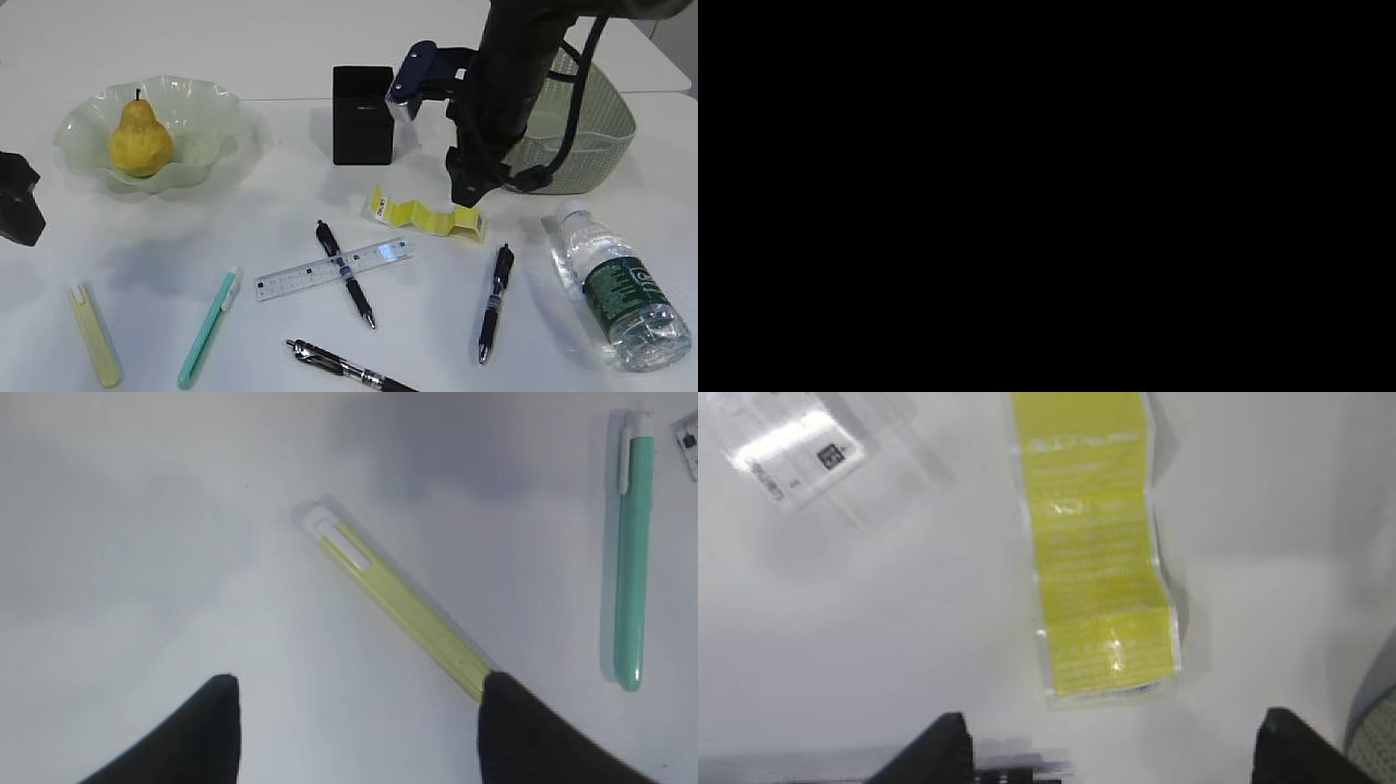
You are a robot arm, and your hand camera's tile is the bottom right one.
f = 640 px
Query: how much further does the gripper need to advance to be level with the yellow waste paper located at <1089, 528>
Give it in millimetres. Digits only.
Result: 76
